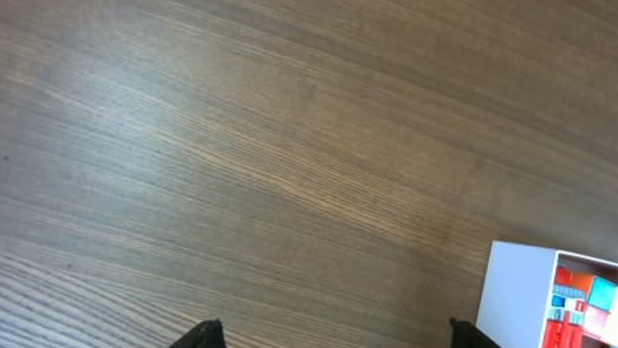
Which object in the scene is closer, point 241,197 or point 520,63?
point 241,197

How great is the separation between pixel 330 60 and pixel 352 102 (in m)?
0.043

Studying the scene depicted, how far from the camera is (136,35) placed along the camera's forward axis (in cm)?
37.5

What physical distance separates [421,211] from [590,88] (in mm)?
219

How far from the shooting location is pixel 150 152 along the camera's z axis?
36.7 centimetres

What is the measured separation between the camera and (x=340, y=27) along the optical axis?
1.291 feet

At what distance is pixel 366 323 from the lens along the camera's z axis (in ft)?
1.224

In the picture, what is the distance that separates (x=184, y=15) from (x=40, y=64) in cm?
12.1

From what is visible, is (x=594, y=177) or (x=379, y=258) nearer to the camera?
(x=379, y=258)

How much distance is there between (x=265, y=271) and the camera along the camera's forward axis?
0.368m

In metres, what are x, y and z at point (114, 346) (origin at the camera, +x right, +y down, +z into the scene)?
(-0.155, 0.139, 0.351)

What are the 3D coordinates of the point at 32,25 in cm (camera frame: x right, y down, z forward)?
(-22.2, -11.9, 36.7)

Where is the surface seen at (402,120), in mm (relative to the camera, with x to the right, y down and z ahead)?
(86, -49, 392)

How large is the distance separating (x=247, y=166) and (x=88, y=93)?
141 millimetres

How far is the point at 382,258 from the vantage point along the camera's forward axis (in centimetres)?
37.9

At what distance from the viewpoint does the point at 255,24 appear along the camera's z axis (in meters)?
0.386

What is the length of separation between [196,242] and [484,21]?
335 mm

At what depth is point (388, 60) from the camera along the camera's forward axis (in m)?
0.395

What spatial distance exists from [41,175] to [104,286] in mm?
101

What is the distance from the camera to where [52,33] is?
0.368 meters
